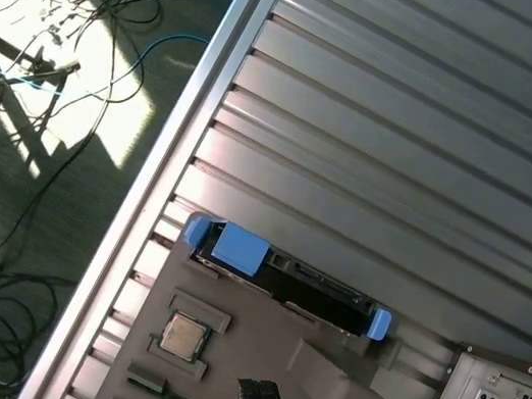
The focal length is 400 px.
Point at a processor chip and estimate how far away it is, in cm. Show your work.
Pixel: (182, 338)
Edges: (174, 355), (192, 319)
Size in the image = sqrt((192 - 174)^2 + (355 - 319)^2) = 40 px
Actual size ≈ 3.5 cm
Depth = focal length * actual size / size in the image = 400 * 3.5 / 40 = 35.0 cm
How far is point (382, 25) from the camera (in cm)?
39.1
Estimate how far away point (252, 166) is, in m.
0.380
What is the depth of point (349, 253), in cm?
37.9
